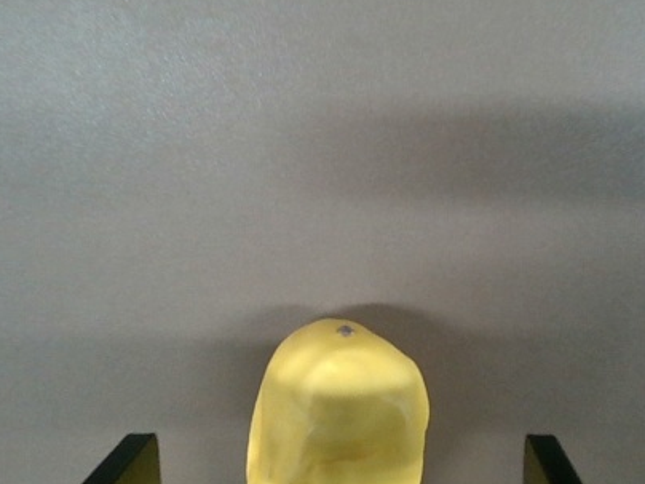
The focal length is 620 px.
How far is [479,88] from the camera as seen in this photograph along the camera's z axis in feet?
0.638

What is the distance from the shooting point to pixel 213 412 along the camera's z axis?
0.228 m

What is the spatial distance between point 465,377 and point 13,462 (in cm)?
17.1

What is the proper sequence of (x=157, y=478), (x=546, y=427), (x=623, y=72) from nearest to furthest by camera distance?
(x=157, y=478)
(x=623, y=72)
(x=546, y=427)

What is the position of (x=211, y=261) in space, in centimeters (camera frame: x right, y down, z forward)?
(-3.7, 0.7, 21.7)

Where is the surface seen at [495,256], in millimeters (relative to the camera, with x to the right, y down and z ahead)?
(59, 5, 205)

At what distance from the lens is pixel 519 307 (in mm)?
207

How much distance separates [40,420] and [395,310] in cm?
13.7

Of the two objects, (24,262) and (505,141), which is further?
(24,262)

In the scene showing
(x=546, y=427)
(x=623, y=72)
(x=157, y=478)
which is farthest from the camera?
(x=546, y=427)

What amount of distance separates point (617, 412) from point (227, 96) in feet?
0.568

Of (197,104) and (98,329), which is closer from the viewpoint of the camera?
(197,104)

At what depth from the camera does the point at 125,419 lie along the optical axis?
0.764ft

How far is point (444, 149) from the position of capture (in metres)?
0.200

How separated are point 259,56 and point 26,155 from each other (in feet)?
0.282

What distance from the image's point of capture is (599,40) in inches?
7.36

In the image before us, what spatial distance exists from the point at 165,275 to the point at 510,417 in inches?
5.17

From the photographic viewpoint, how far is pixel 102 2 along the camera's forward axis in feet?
0.667

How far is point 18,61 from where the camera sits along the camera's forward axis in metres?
0.210

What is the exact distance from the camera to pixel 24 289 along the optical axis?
227 mm

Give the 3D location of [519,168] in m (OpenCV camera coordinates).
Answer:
(0.065, -0.024, 0.198)

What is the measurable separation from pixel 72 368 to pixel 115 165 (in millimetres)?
76
